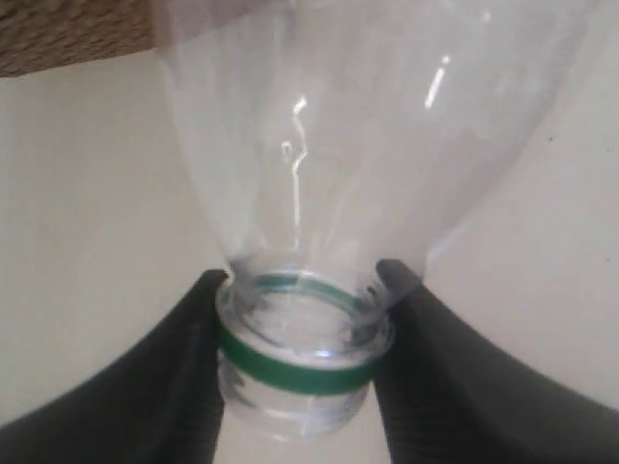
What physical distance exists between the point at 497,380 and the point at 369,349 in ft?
0.106

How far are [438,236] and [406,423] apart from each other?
23.0 centimetres

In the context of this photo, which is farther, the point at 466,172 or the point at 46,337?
the point at 46,337

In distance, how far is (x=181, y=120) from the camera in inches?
14.56

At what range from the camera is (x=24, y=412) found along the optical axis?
53.5 cm

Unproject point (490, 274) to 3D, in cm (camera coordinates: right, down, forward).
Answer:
(10.5, 2.5, 31.9)

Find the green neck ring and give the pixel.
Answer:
(299, 369)

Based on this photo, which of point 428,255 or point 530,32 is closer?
point 530,32

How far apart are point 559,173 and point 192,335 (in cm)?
25.1

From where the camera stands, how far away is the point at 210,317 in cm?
10.6

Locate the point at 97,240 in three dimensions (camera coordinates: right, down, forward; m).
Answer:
(-0.172, 0.007, 0.437)

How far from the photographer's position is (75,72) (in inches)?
15.62

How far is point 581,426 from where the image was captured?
0.068 metres

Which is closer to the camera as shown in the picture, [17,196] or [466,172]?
[466,172]

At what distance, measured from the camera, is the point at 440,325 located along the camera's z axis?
0.098m

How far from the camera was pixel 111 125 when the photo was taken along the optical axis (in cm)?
39.8

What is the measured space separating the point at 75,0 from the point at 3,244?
36.2 centimetres

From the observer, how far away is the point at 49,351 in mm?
496
